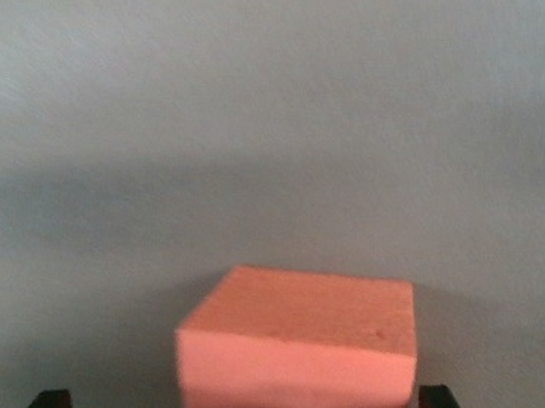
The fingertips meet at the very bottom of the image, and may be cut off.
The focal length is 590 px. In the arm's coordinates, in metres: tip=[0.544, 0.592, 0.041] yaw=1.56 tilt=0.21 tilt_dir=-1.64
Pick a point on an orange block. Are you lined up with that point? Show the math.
Orange block: pixel (297, 363)
Where the gripper would land: (246, 396)
Offset right in the image ≈ 0.018 m
Offset up in the image ≈ 0.018 m
Image right, in the arm's axes = (cos(yaw), sin(yaw)) = (cos(1.56), sin(1.56)) = (0.011, 1.000)
Image up, in the arm's axes = (-sin(yaw), cos(yaw)) = (-1.000, 0.011)
Move = offset right × image right + offset up × image up = 0.018 × (0.011, 1.000) + 0.018 × (-1.000, 0.011) = (-0.018, 0.018) m
Target = tip + move = (0.544, 0.592) + (-0.018, 0.018) = (0.526, 0.610) m
Length of the move = √((-0.018)² + 0.018²) = 0.025 m
Lined up (within 0.02 m)? 0.025 ≥ 0.02, so no
